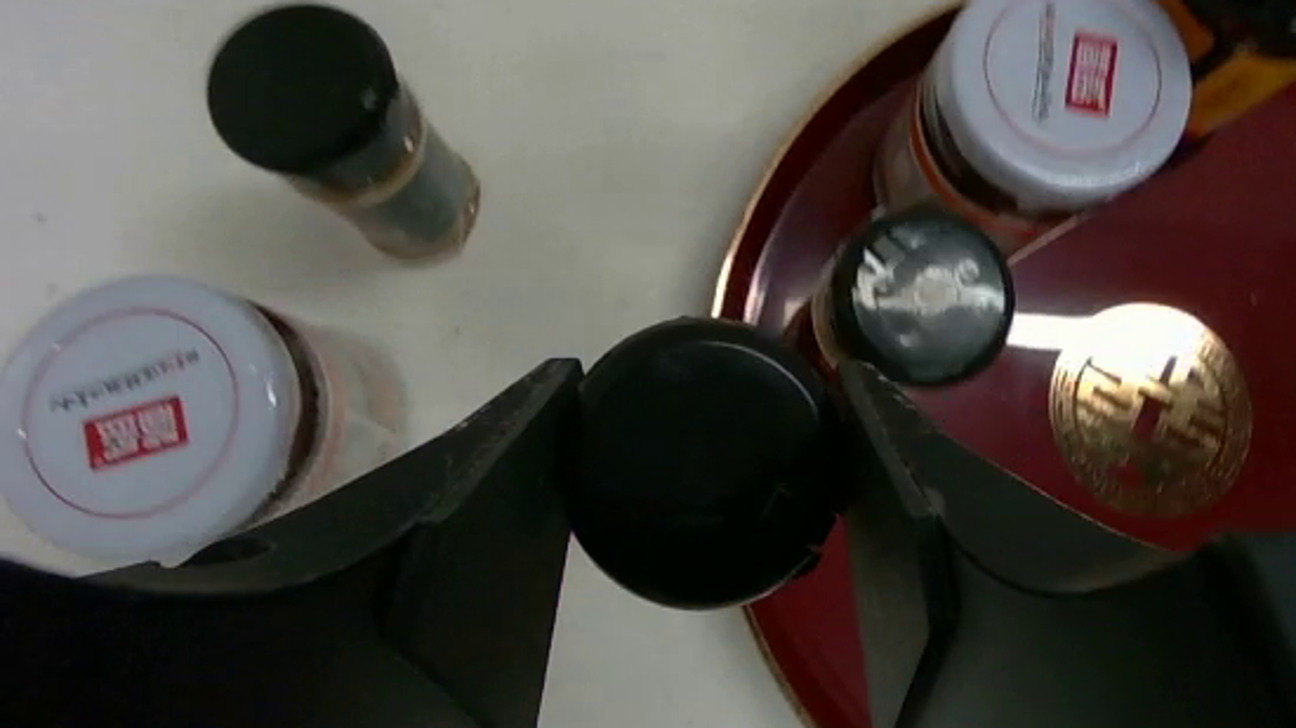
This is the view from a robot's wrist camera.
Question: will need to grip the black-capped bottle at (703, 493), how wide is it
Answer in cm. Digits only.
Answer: 4.0

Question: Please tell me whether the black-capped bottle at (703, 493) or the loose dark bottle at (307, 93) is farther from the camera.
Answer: loose dark bottle

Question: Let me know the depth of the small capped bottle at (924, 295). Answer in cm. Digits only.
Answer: 19.9

